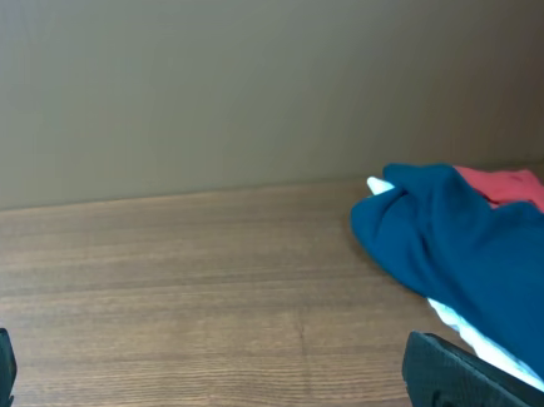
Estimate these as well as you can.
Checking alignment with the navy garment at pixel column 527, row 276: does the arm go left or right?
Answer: The lateral correction needed for the navy garment at pixel column 527, row 276 is to the right.
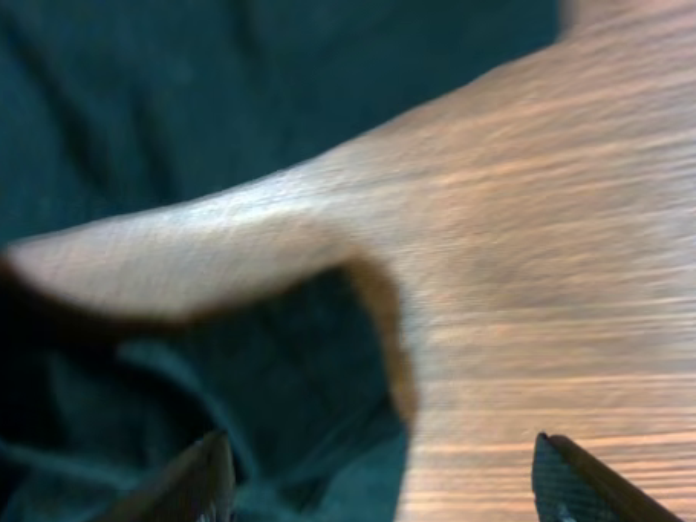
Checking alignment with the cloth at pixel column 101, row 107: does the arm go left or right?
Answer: The lateral correction needed for the cloth at pixel column 101, row 107 is to the left.
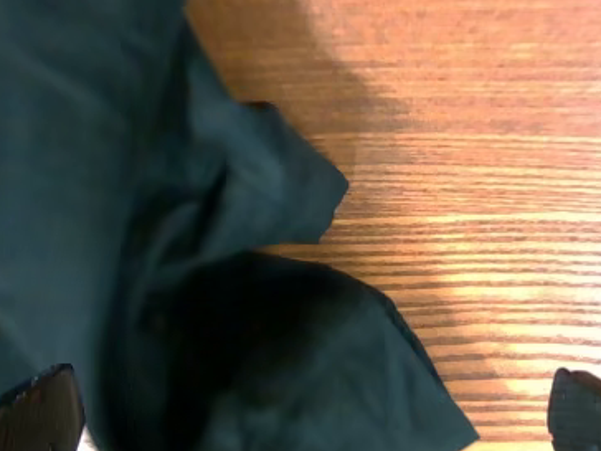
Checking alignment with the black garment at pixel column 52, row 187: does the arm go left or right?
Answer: The lateral correction needed for the black garment at pixel column 52, row 187 is to the left.
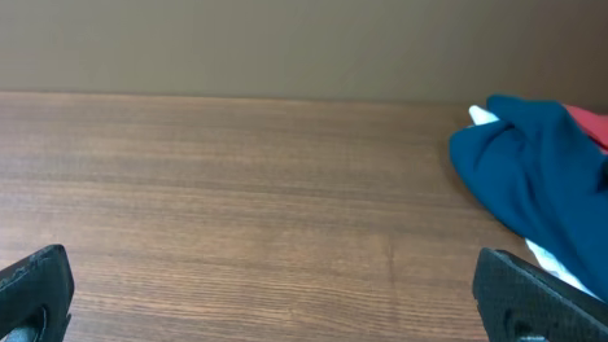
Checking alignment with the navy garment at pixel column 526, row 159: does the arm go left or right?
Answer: The lateral correction needed for the navy garment at pixel column 526, row 159 is to the right.
